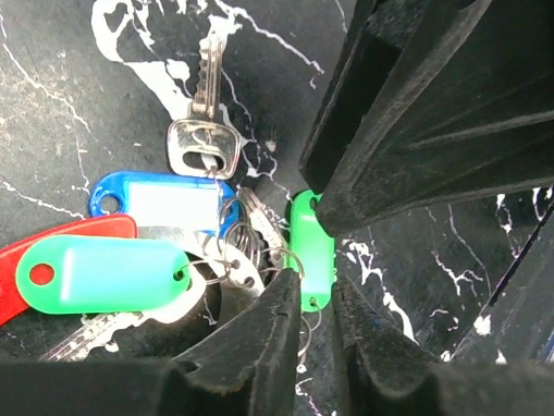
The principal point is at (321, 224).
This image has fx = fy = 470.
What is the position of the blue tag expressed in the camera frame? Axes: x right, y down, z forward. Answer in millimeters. (-50, -8, 155)
